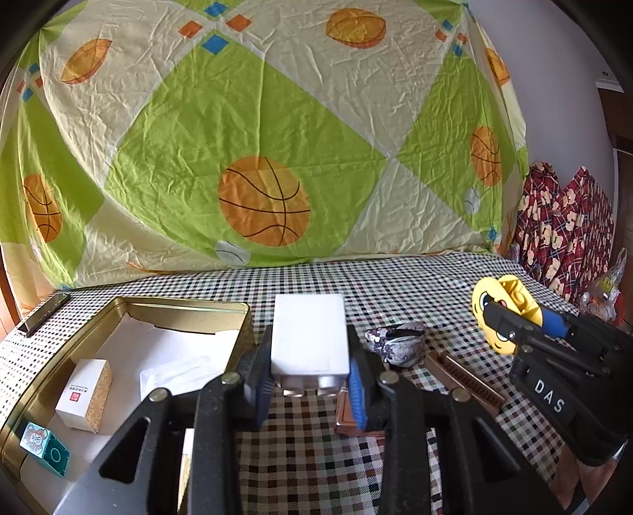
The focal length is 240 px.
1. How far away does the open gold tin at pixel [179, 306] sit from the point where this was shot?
25.1 cm
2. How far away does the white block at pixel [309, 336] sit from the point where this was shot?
9.7 cm
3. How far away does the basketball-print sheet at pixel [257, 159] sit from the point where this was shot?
35.6 cm
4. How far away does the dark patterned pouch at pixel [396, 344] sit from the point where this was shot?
21.3 cm
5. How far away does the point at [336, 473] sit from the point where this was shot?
12.3 cm
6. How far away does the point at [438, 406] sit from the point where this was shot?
6.5 cm
